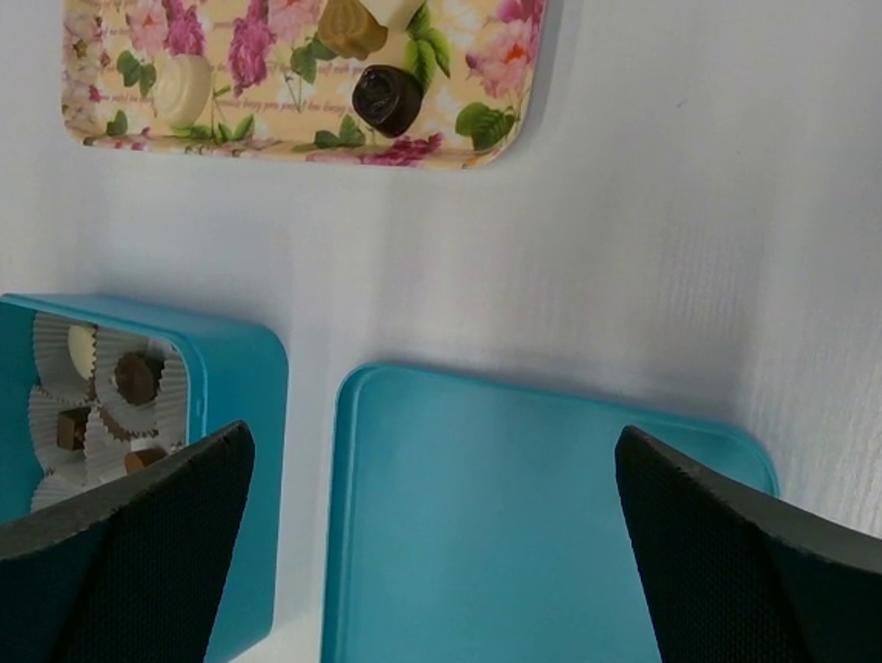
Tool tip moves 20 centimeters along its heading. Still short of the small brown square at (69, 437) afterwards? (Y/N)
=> N.
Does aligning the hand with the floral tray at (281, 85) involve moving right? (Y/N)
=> N.
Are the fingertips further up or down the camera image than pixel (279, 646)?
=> In the camera image, the fingertips appear further up.
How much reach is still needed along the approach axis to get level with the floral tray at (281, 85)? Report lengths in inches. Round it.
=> Roughly 8 inches.
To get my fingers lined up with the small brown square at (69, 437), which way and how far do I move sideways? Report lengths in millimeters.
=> It comes to 233 millimeters left.
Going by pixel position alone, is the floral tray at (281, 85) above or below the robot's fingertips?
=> The floral tray at (281, 85) appears above the robot's fingertips in the image.
